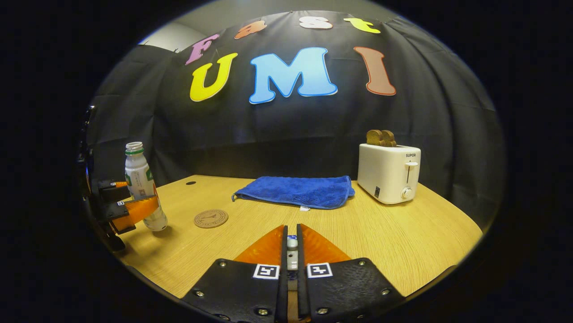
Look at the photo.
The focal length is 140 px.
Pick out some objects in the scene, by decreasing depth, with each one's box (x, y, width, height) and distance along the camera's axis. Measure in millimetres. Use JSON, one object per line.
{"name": "yellow letter U", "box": [190, 53, 48, 49], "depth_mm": 567}
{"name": "blue letter M", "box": [249, 47, 89, 57], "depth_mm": 462}
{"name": "blue towel", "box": [231, 176, 124, 34], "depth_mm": 366}
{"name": "round wooden coaster", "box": [194, 210, 34, 18], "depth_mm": 287}
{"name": "white toaster", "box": [358, 144, 63, 61], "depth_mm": 277}

